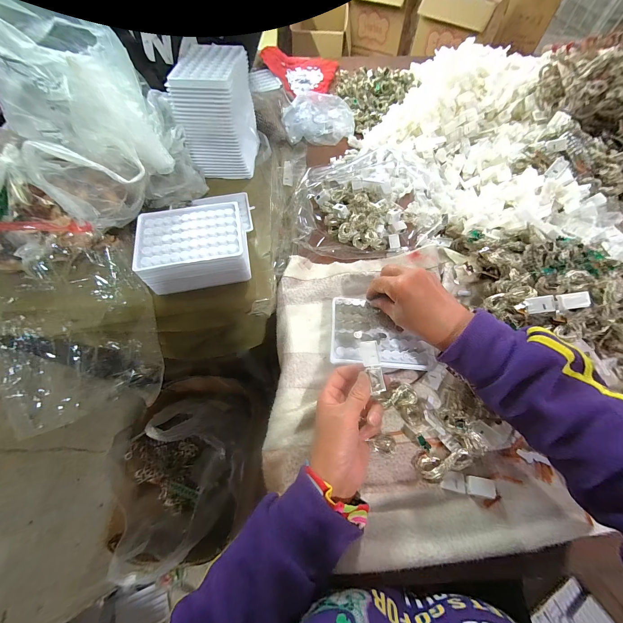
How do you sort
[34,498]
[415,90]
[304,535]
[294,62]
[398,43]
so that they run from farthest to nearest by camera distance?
[398,43], [294,62], [415,90], [34,498], [304,535]

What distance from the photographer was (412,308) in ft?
0.946

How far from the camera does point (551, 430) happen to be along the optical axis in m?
0.228

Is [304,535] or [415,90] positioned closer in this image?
[304,535]

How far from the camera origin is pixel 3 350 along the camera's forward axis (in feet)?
1.121

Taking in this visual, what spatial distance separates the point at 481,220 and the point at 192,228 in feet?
1.391

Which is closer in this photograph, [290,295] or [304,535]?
[304,535]

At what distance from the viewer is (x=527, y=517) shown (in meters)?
0.284

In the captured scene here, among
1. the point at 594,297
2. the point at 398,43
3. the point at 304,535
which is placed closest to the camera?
the point at 304,535

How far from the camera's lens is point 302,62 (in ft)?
2.674

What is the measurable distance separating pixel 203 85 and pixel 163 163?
12.9 centimetres

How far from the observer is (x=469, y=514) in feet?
0.937

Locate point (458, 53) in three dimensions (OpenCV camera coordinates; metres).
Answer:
(0.355, -0.623, 0.647)

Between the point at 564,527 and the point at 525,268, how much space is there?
0.286 metres

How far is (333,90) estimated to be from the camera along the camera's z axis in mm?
716

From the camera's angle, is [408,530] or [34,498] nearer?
[408,530]

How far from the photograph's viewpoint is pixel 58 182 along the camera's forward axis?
0.329m

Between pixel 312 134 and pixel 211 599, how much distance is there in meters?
0.739

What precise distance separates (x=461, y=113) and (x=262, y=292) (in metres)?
0.580

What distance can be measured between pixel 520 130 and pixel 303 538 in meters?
0.799

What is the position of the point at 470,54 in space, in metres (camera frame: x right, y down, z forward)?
(0.372, -0.602, 0.627)

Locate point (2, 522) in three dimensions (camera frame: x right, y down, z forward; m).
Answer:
(-0.501, 0.342, 0.435)

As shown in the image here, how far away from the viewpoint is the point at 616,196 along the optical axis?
0.415m
